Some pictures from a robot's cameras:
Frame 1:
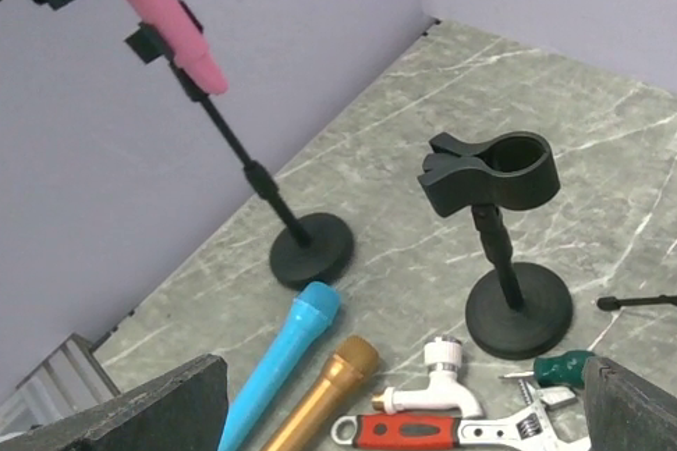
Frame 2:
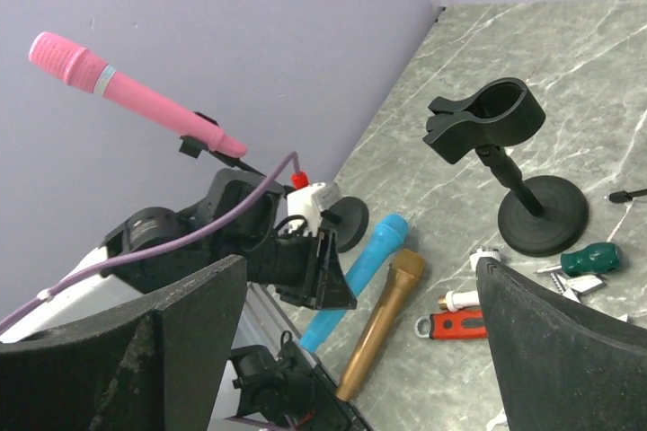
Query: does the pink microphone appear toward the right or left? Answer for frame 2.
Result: Left
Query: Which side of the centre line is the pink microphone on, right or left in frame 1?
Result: Left
